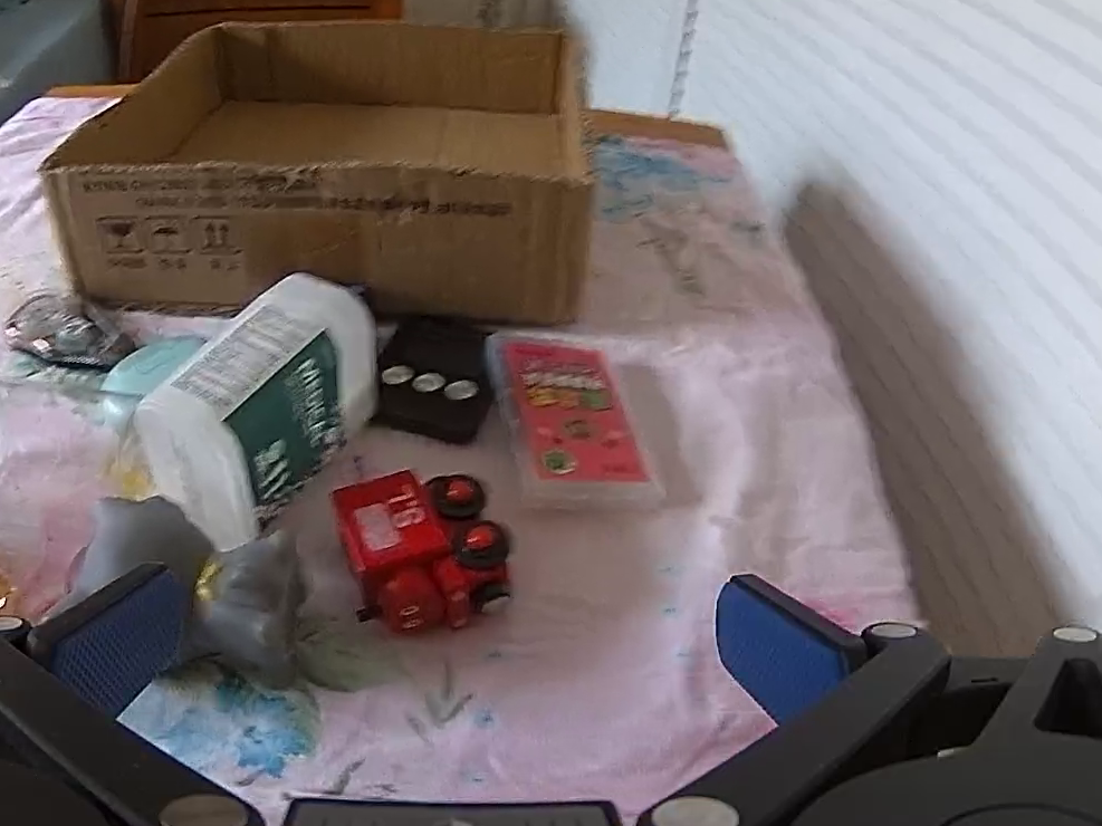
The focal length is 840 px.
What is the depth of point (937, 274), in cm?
48.2
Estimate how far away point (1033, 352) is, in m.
0.393
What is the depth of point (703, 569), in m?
0.282
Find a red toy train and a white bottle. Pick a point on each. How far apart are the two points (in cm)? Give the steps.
Red toy train: at (427, 563), depth ≈ 25.8 cm
White bottle: at (247, 421), depth ≈ 25.8 cm
Difference across the image ≈ 7.2 cm
Depth difference = 25.8 − 25.8 = 0.0 cm
Total distance = √(difference across the image² + depth difference²) = √(7.2² + 0.0²) = 7.2 cm
